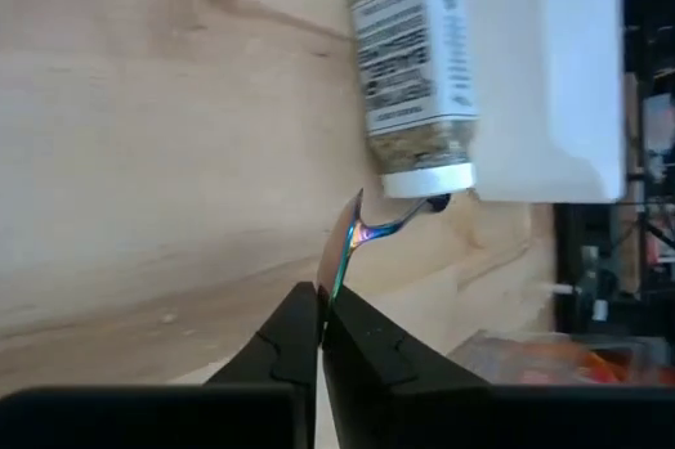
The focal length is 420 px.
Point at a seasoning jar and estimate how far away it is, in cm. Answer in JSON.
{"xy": [411, 23], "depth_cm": 18.2}
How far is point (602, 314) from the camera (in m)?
0.514
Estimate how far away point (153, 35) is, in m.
0.128
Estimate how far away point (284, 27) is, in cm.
17.0
